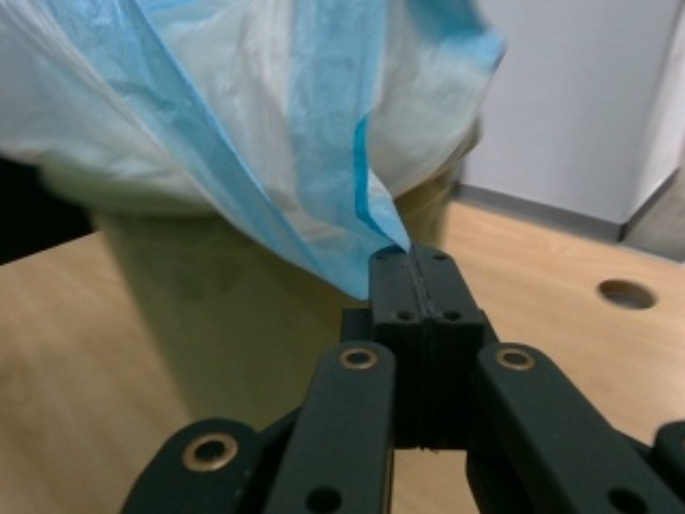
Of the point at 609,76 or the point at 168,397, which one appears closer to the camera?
the point at 168,397

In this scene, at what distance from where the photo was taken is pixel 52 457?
12.18 inches

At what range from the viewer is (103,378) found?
0.370 m

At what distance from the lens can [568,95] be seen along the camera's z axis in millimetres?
1621

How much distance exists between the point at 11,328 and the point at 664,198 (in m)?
2.330

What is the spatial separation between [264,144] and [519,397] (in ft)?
0.314

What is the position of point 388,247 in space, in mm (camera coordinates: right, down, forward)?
(12, -3, 120)

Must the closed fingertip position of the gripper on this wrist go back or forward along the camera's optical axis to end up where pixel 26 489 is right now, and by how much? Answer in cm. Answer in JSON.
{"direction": "forward", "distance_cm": 17.9}

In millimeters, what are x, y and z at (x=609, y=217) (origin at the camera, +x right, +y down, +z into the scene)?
(1009, -150, 1702)

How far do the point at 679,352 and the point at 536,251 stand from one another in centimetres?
17.4

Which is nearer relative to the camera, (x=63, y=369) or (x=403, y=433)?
(x=403, y=433)

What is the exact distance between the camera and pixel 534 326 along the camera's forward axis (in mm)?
383

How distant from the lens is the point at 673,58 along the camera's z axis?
1448 mm

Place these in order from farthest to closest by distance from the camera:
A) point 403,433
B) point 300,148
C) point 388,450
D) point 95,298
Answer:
point 95,298, point 300,148, point 403,433, point 388,450

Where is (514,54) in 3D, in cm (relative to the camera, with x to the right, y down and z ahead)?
(63.9, -74.9, 168.3)

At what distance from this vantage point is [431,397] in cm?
7.8

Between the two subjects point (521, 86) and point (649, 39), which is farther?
point (521, 86)

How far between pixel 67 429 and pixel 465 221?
0.444 m

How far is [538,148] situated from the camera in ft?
5.788

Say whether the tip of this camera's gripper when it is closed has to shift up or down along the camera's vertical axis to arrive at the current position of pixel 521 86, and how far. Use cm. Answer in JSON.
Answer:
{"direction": "up", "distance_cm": 64.9}

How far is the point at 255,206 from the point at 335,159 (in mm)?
24

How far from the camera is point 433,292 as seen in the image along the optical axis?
0.288ft

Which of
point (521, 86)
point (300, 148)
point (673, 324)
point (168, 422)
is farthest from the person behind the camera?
point (521, 86)

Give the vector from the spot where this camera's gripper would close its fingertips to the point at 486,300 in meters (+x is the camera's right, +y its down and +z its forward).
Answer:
(0.118, 0.034, 0.308)

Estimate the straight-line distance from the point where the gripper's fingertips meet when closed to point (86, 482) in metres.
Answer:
0.279

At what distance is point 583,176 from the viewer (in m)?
1.700

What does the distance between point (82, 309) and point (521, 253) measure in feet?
1.455
